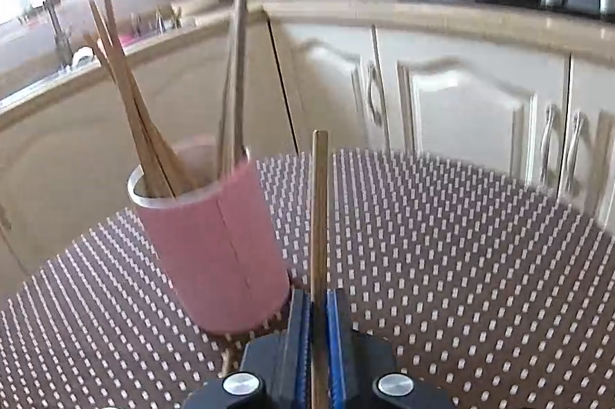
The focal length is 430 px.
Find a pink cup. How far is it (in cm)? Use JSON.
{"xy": [213, 238], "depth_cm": 23.9}
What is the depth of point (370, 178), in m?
0.415
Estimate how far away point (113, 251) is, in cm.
38.8
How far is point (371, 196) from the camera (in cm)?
38.9
